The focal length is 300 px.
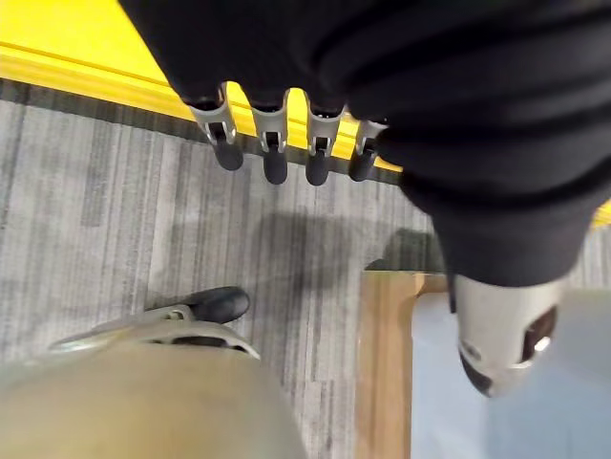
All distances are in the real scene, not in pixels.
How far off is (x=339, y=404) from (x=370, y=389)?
0.08 meters

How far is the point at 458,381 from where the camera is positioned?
1.323 feet

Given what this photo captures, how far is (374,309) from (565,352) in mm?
348

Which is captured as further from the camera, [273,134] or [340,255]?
[340,255]

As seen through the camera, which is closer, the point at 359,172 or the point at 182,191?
the point at 359,172

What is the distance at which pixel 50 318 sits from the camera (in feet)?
1.57

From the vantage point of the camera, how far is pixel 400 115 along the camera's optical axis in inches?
2.37

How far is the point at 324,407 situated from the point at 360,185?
48.8 cm

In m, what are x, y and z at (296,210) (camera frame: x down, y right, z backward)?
(-0.076, -0.034, -0.636)

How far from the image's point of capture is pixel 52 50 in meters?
0.33

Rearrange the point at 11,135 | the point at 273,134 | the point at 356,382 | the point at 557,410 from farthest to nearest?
1. the point at 356,382
2. the point at 11,135
3. the point at 557,410
4. the point at 273,134

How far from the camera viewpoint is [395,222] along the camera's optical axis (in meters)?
0.72

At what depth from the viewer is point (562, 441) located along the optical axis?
27.4 centimetres

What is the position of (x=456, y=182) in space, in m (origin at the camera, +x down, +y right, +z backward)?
(-0.013, 0.029, -0.061)

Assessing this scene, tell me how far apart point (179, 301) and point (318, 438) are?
0.39 meters

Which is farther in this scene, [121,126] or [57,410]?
[121,126]

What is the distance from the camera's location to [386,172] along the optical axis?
0.72 metres

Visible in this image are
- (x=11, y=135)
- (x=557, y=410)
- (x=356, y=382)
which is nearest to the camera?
(x=557, y=410)

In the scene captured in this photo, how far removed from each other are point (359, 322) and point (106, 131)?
61.1 centimetres

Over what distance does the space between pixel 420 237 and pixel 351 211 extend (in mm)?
193

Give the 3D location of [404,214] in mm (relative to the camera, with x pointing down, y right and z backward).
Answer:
(-78, 223, -727)

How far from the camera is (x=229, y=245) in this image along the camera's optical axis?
58.4 cm

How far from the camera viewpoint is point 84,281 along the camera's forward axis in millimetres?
500
